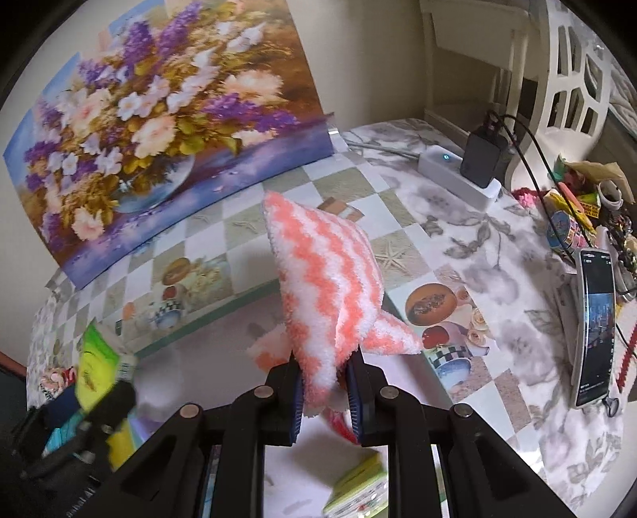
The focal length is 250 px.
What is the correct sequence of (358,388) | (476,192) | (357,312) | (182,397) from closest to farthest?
(358,388) < (357,312) < (182,397) < (476,192)

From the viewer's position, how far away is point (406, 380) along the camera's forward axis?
0.182m

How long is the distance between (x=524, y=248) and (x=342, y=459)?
29.7 cm

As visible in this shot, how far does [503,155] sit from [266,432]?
0.317m

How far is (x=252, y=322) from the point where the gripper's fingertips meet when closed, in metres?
0.124

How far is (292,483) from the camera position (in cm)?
15.2

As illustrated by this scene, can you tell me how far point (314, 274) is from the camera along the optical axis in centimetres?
10.5

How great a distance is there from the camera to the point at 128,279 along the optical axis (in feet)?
0.994

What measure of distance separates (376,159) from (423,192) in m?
0.094

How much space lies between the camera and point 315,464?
0.522 feet

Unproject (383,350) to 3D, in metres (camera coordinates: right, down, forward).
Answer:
(0.035, 0.040, 0.135)

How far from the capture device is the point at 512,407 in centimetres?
14.7

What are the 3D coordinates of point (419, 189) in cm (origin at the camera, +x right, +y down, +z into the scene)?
(12.4, -11.7, 28.3)

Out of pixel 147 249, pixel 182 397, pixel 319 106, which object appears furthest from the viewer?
pixel 147 249

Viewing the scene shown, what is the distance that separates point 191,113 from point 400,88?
380 mm

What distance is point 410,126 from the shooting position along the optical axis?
36.7 cm

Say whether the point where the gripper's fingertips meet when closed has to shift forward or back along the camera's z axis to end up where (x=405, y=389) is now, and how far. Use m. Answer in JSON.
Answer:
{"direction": "forward", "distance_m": 0.049}

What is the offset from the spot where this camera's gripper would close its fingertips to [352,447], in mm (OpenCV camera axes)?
(23, 97, 33)

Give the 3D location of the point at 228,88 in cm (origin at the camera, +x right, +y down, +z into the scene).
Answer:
(-12.7, -25.9, 23.6)

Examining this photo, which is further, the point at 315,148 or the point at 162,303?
the point at 315,148

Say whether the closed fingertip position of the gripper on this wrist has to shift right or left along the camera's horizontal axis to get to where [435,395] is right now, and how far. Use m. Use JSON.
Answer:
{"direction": "right", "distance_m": 0.088}

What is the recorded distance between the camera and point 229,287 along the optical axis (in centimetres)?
25.7

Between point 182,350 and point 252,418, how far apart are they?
0.212 metres

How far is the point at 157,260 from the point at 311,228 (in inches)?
12.19

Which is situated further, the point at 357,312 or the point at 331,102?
the point at 331,102

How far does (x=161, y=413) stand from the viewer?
0.194 meters
